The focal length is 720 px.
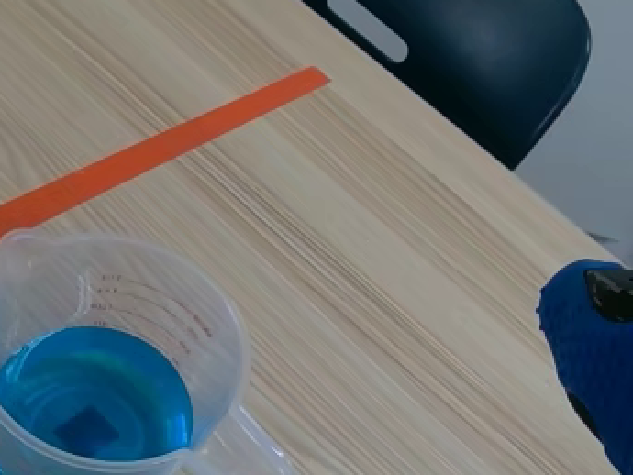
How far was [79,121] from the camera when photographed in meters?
0.423

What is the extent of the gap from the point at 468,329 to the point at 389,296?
5.3 centimetres

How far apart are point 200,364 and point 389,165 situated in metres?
0.264

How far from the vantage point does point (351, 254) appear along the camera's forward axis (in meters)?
0.438

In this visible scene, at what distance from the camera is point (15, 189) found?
37.5 centimetres

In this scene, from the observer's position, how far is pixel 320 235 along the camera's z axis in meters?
0.438

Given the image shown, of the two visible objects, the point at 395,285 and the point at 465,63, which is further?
the point at 465,63

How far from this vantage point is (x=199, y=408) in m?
0.288

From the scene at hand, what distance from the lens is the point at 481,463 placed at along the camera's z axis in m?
0.375

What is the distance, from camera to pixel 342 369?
0.381 metres

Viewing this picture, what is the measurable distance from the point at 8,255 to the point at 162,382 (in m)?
0.086

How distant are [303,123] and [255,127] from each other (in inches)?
1.53

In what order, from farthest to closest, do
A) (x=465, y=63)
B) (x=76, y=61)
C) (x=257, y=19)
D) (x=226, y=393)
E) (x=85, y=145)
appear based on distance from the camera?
(x=465, y=63) → (x=257, y=19) → (x=76, y=61) → (x=85, y=145) → (x=226, y=393)

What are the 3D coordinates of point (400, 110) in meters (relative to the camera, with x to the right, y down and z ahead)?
(0.065, -0.097, 0.558)

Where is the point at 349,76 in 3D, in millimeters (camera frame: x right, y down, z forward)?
(26, -125, 561)

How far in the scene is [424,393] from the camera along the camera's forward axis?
39.2 cm

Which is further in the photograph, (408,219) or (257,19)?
(257,19)

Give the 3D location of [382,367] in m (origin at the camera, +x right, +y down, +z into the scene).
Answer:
(0.036, 0.071, 0.392)

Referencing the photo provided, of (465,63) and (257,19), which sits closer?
(257,19)

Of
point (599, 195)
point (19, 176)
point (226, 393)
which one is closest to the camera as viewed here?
point (226, 393)

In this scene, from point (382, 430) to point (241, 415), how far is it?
14.2 cm

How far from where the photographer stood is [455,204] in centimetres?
50.9

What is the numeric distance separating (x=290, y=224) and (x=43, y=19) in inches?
8.33
